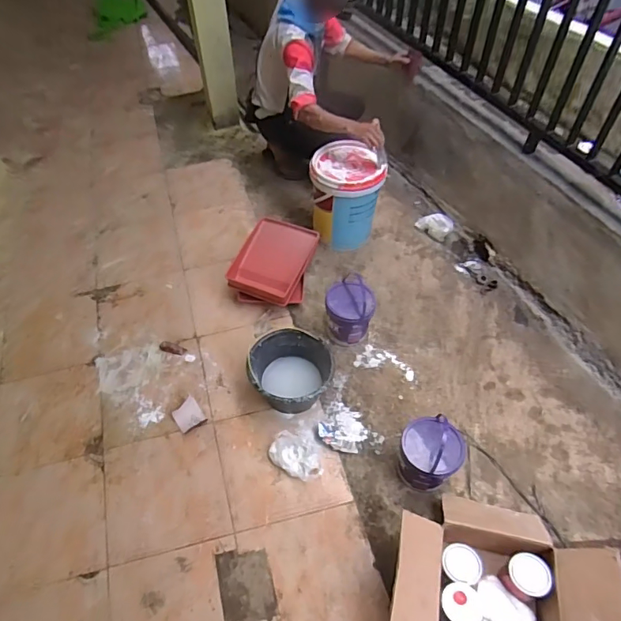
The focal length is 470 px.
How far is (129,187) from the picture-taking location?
2.589 metres

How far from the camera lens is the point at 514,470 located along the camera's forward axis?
5.094 ft

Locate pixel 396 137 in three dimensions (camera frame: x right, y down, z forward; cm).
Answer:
(42.2, -86.9, 254.3)

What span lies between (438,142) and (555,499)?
1539 mm

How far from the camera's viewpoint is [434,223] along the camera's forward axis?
225.9 cm

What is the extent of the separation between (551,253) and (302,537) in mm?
1377

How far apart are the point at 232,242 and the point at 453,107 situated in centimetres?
106.8

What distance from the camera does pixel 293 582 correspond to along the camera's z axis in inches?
52.42

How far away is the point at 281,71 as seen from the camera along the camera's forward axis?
215.2 cm

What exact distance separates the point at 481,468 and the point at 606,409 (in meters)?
0.572

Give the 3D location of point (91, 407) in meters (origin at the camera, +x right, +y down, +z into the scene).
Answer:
(-0.834, 0.369, 1.702)

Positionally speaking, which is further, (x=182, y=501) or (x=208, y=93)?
(x=208, y=93)

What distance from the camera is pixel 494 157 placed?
1956mm

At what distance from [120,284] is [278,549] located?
4.320 feet

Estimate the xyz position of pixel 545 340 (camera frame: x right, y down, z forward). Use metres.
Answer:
(0.893, 0.124, 1.897)

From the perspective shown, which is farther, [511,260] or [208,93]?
[208,93]

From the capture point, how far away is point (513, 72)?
1.873m

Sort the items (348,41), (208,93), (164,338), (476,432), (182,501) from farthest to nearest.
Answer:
(208,93) → (348,41) → (164,338) → (476,432) → (182,501)

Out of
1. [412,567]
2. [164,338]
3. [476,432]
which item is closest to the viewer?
[412,567]

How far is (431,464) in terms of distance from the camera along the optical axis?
4.585ft

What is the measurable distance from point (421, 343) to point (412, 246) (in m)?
0.553

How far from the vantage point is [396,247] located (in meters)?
2.226

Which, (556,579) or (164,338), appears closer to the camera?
(556,579)
